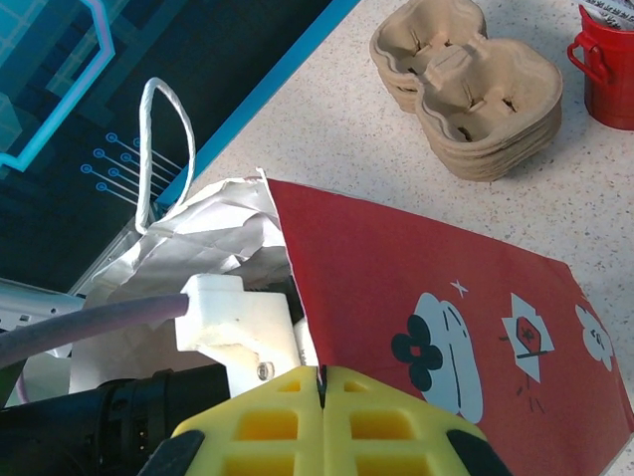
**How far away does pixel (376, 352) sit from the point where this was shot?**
Around 10.2 centimeters

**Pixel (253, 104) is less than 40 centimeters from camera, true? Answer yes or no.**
No

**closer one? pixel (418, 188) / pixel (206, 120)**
Pixel (418, 188)

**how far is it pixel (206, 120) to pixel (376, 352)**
Around 70.8 centimeters

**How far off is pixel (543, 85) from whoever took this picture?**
Around 31.3 centimeters

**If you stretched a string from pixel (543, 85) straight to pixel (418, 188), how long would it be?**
Around 16.0 centimeters

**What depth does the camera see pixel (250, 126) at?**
Around 67.0 centimeters

